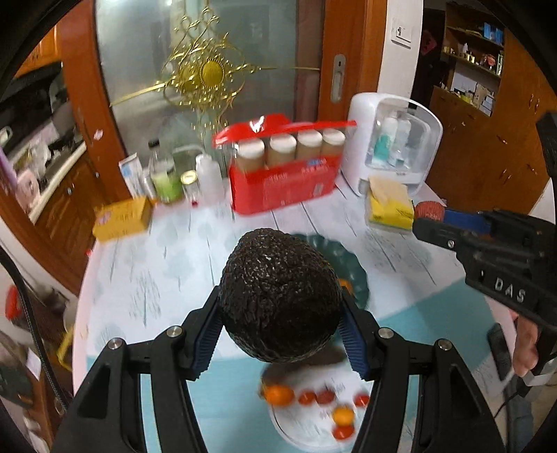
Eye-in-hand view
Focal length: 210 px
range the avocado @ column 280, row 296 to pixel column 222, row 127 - 59.5 cm
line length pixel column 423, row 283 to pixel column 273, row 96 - 63.0 cm
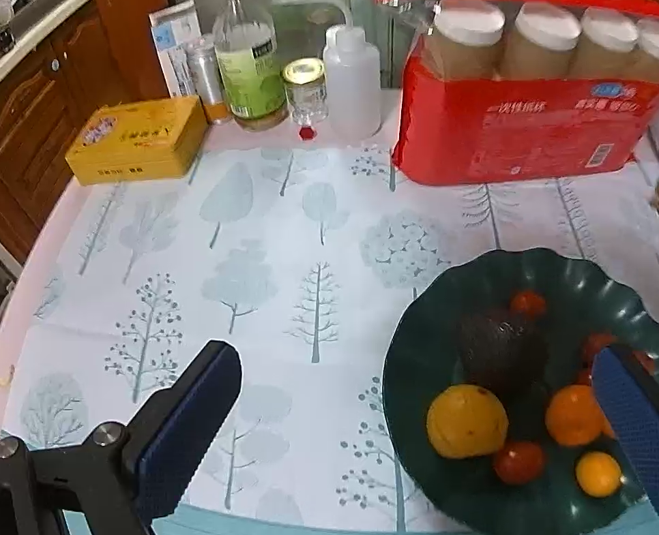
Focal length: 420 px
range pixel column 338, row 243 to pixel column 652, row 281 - 31.4 cm
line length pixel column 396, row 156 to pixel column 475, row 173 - 9.3 cm
